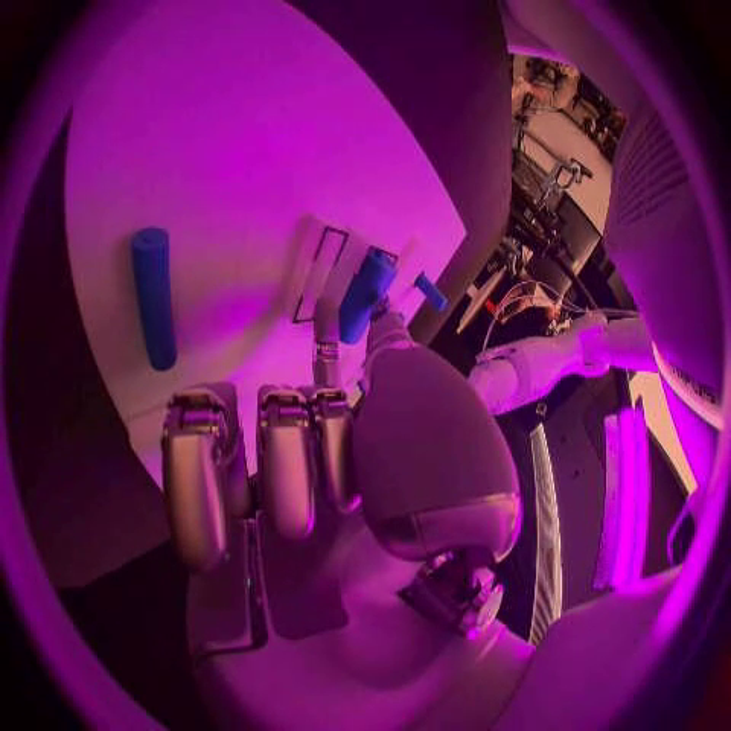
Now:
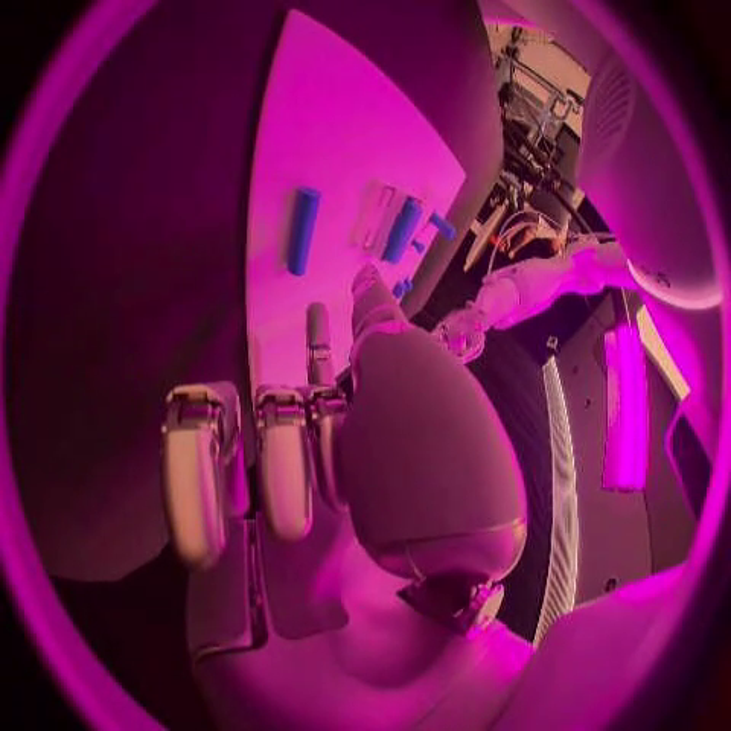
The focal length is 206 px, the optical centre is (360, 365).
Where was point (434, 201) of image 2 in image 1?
[425, 261]
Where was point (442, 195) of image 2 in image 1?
[436, 254]
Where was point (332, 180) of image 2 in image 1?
[222, 216]
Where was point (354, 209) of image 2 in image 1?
[277, 263]
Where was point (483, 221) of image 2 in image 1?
[480, 286]
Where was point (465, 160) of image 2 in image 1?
[467, 213]
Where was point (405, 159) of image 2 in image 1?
[376, 191]
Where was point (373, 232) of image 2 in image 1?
[315, 300]
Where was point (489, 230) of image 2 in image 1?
[485, 295]
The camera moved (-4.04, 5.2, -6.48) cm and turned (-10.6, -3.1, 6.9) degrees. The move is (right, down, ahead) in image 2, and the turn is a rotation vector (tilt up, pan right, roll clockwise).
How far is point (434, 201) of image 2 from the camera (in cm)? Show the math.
Match in image 1: (425, 261)
Lens distortion: too large to triangulate
Estimated depth ≈ 26.8 cm
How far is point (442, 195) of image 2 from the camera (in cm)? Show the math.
Match in image 1: (436, 254)
Lens distortion: too large to triangulate
Estimated depth ≈ 27.3 cm
